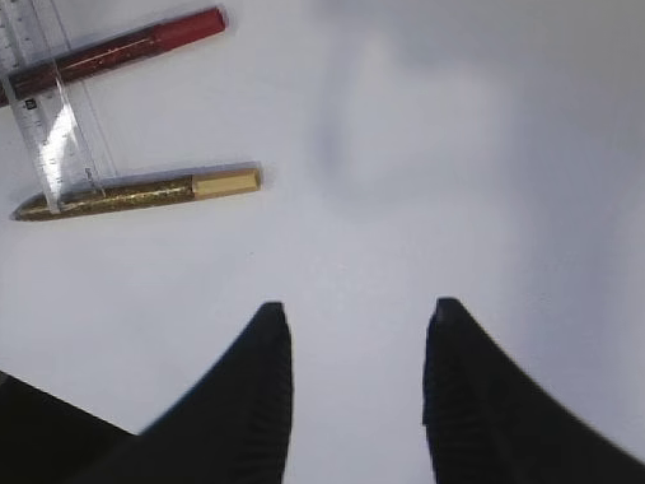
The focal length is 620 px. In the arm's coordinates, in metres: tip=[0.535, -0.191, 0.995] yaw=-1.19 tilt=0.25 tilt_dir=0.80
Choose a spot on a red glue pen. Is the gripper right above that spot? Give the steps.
Red glue pen: pixel (96, 59)
Where the gripper would land: (387, 158)
Offset right in the image ≈ -0.144 m
Offset up in the image ≈ 0.049 m
Image right, in the arm's axes = (cos(yaw), sin(yaw)) = (cos(-1.19), sin(-1.19)) = (0.372, -0.928)
Image up, in the arm's axes = (-sin(yaw), cos(yaw)) = (0.928, 0.372)
Move = offset right * image right + offset up * image up = -0.144 * (0.372, -0.928) + 0.049 * (0.928, 0.372) = (-0.008, 0.152) m
New position = tip + move = (0.535, -0.191) + (-0.008, 0.152) = (0.527, -0.039) m
Length of the move = sqrt((-0.008)^2 + 0.152^2) = 0.152 m
Lined up (within 0.02 m)? 0.152 >= 0.02, so no
